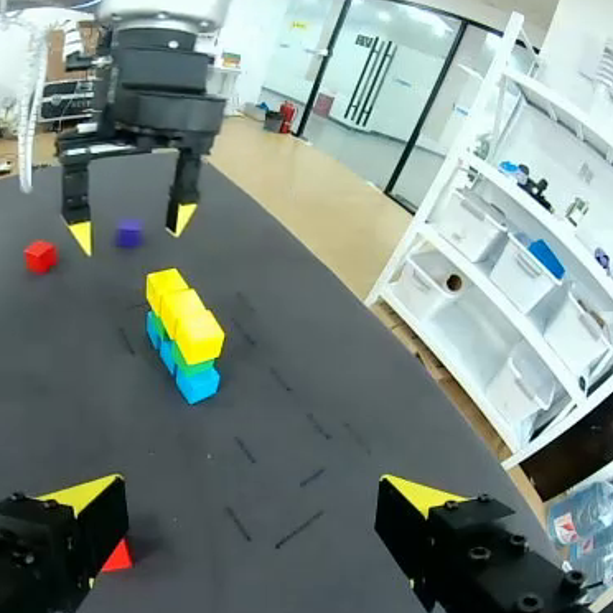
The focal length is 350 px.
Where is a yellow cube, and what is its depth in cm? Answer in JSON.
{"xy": [200, 336], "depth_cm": 27.6}
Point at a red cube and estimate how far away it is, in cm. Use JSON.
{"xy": [40, 254], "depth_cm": 36.5}
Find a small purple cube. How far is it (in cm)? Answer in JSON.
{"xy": [131, 229], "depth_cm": 43.9}
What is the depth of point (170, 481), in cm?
28.2
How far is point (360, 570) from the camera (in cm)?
27.0
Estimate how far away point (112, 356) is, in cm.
34.3
